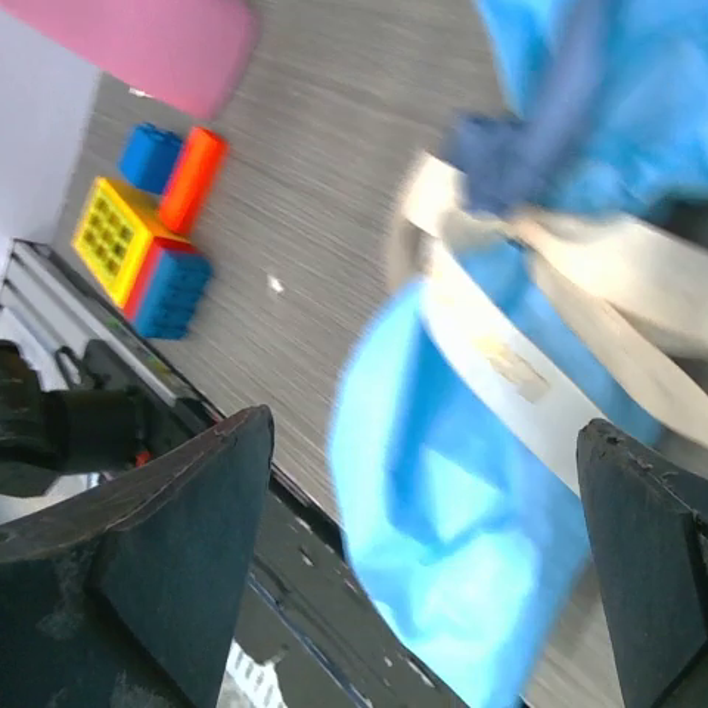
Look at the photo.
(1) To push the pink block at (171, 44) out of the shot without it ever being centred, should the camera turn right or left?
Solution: right
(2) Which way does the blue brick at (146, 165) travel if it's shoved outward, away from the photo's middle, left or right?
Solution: left
